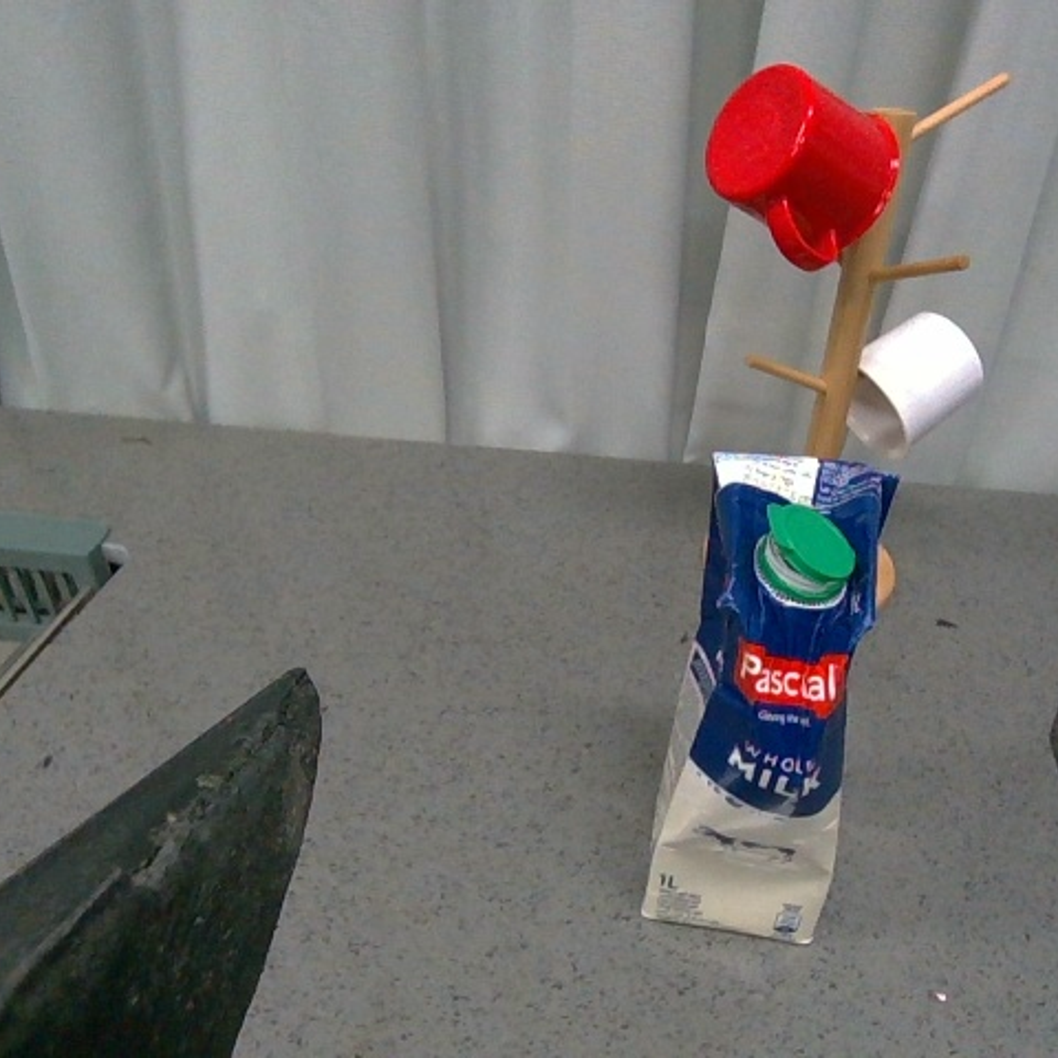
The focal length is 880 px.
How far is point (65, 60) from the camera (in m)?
0.59
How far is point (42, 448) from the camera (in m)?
0.69
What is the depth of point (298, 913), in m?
0.37
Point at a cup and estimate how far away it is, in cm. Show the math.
Pixel: (807, 164)
Endpoints: (734, 95), (871, 223)
Size in pixels = √((871 - 734)² + (223 - 95)²) = 187 px
Physical size ≈ 9.0 cm
Depth = focal length · physical size / size in pixels = 880 · 9.0 / 187 = 42.4 cm
